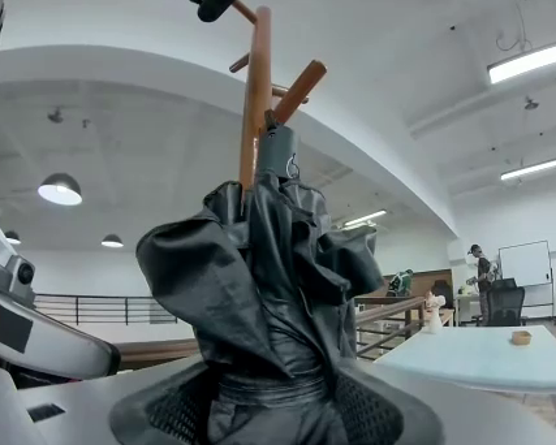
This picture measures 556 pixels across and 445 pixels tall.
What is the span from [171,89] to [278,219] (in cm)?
124.5

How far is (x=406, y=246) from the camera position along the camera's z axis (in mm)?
5073

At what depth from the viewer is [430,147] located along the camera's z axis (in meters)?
3.176

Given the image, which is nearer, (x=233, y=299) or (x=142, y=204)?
(x=233, y=299)

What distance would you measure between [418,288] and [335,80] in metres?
5.411

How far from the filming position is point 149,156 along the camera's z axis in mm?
3085

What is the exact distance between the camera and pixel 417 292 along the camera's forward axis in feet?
15.084

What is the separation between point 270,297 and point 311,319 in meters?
0.024

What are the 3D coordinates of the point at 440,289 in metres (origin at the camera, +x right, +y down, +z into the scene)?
(4.379, 1.611, 4.172)

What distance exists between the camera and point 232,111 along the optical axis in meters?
1.143

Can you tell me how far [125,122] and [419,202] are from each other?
4.223 metres

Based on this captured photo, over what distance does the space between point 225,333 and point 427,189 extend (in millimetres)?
3613

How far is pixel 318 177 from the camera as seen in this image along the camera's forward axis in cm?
419.4

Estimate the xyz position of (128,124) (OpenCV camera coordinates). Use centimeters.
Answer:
(-213.0, -151.4, 236.9)

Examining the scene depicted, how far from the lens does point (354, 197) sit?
498.8cm

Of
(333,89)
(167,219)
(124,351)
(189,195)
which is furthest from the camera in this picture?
(167,219)

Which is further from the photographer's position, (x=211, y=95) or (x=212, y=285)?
(x=211, y=95)

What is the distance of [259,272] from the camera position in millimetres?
94

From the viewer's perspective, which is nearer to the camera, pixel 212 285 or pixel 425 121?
pixel 212 285

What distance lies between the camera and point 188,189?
4160 mm

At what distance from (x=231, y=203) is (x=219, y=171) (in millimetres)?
3942

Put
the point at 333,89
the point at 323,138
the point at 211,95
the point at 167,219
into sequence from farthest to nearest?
the point at 167,219 → the point at 333,89 → the point at 323,138 → the point at 211,95

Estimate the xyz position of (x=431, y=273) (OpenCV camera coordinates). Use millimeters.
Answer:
(4215, 1246, 4457)
